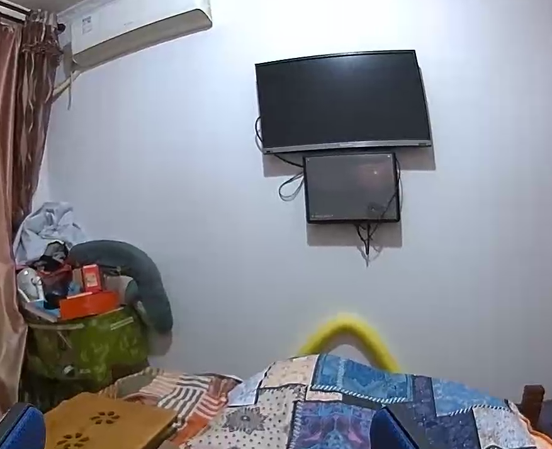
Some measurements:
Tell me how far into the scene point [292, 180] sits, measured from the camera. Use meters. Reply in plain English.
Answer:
About 1.74 meters from the camera.
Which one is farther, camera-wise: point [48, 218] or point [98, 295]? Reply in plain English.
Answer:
Point [48, 218] is further away.
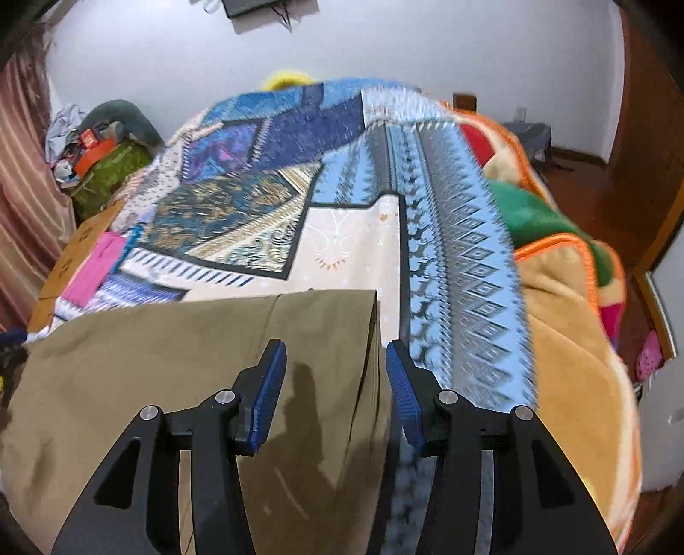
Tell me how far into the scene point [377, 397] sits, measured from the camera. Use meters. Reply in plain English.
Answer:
About 0.14 meters from the camera.
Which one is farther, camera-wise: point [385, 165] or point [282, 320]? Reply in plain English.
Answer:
Point [385, 165] is further away.
